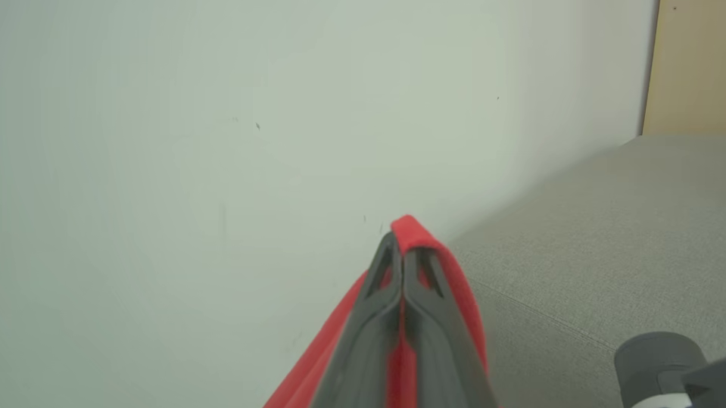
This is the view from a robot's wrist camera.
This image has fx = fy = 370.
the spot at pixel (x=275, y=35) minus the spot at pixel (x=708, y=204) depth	-4.6 inches
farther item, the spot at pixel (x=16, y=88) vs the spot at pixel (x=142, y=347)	The spot at pixel (x=142, y=347)
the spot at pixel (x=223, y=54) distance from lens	20.8 inches
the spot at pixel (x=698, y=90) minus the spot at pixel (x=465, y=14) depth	14.9 inches
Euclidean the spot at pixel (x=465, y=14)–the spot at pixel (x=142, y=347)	32.9 inches
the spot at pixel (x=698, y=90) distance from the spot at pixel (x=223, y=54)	58.6 inches
